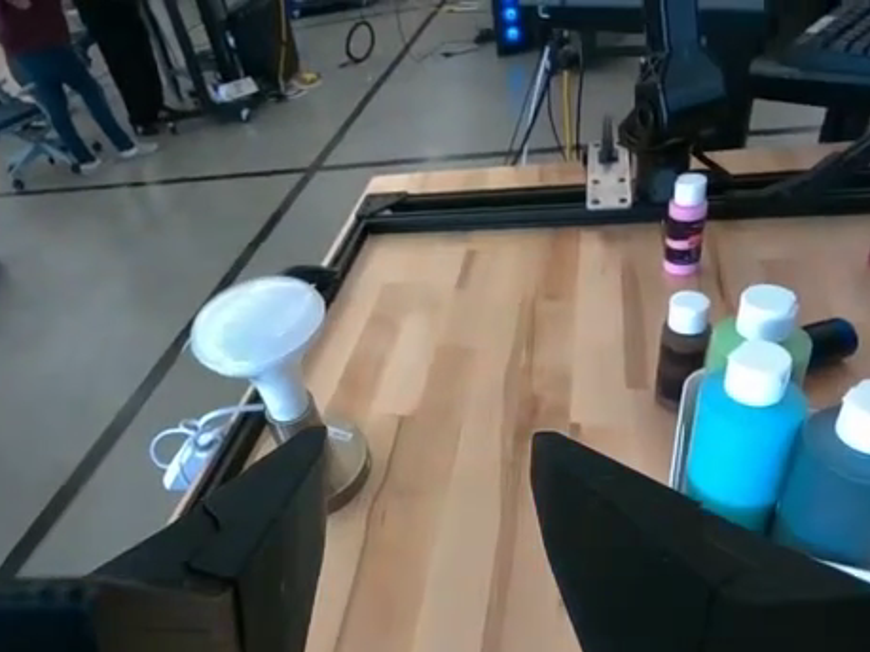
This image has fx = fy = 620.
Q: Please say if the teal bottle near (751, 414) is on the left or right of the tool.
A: Right.
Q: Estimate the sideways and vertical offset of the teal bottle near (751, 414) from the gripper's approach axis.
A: Right by 177 millimeters, down by 80 millimeters.
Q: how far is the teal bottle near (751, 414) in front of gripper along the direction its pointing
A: 179 millimeters.
